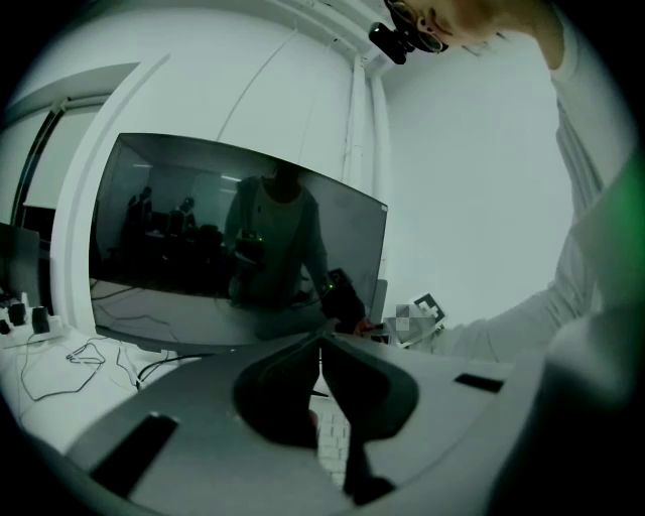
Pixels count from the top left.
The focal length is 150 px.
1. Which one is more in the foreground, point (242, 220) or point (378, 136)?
Point (242, 220).
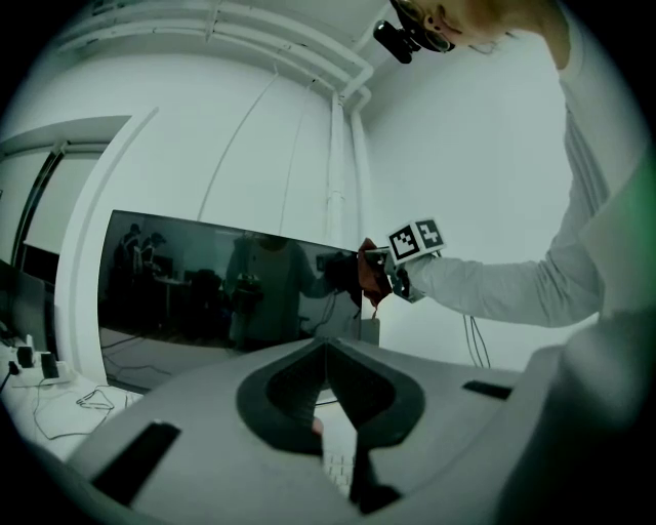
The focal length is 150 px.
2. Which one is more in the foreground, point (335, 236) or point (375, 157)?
Point (335, 236).
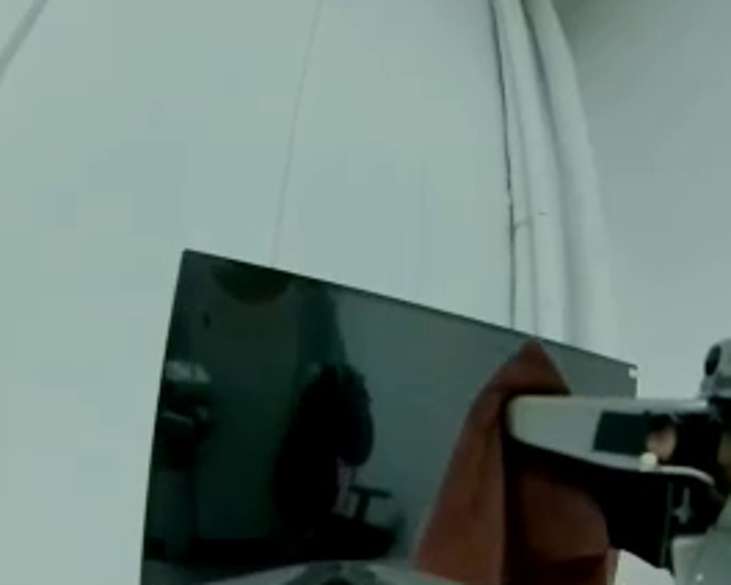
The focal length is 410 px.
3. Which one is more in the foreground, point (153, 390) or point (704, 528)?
Point (704, 528).
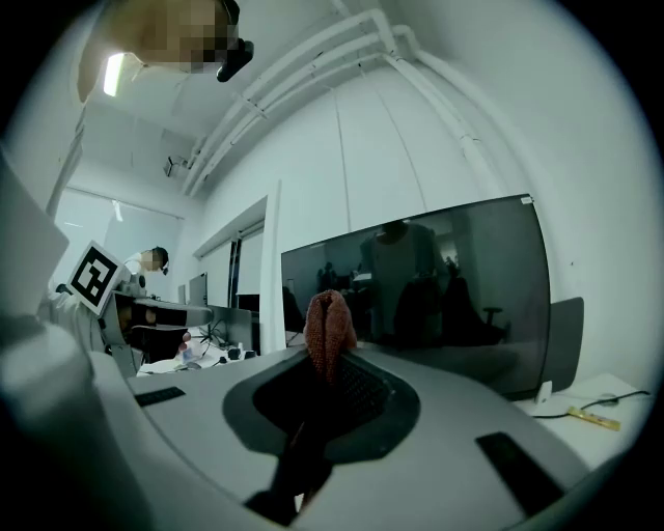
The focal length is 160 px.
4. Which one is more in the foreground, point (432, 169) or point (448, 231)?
Point (448, 231).
